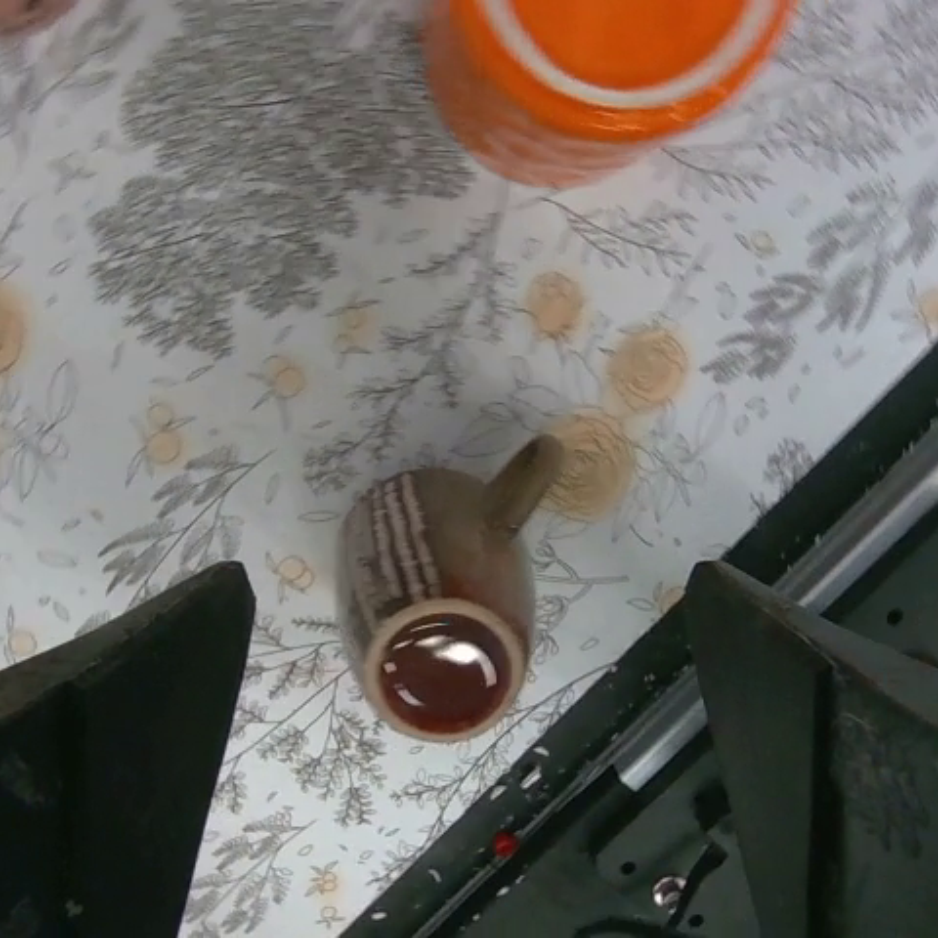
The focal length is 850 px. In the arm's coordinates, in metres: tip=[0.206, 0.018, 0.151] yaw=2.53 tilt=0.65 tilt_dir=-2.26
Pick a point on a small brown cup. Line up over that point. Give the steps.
Small brown cup: at (438, 604)
Going straight down, the gripper lands at: (448, 438)
Error right in the image ≈ -0.005 m
Error up in the image ≈ -0.026 m
Image right, in the arm's axes = (cos(yaw), sin(yaw)) = (cos(2.53), sin(2.53)) = (-0.819, 0.574)
Image up, in the arm's axes = (-sin(yaw), cos(yaw)) = (-0.574, -0.819)
Move = error right × image right + error up × image up = -0.005 × (-0.819, 0.574) + (-0.026) × (-0.574, -0.819) = (0.019, 0.018) m
New position = tip + move = (0.206, 0.018) + (0.019, 0.018) = (0.225, 0.036) m
Distance to move = √(0.019² + 0.018²) = 0.026 m
Lined up before the move (within 0.02 m)? 0.026 ≥ 0.02, so no
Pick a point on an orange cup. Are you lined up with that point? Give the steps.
Orange cup: at (595, 59)
Going straight down, the gripper lands at: (448, 438)
Error right in the image ≈ 0.032 m
Error up in the image ≈ 0.101 m
Image right, in the arm's axes = (cos(yaw), sin(yaw)) = (cos(2.53), sin(2.53)) = (-0.819, 0.574)
Image up, in the arm's axes = (-sin(yaw), cos(yaw)) = (-0.574, -0.819)
Move = error right × image right + error up × image up = 0.032 × (-0.819, 0.574) + 0.101 × (-0.574, -0.819) = (-0.084, -0.064) m
New position = tip + move = (0.206, 0.018) + (-0.084, -0.064) = (0.122, -0.046) m
Distance to move = √((-0.084)² + (-0.064)²) = 0.106 m
Lined up (within 0.02 m)? 0.106 ≥ 0.02, so no
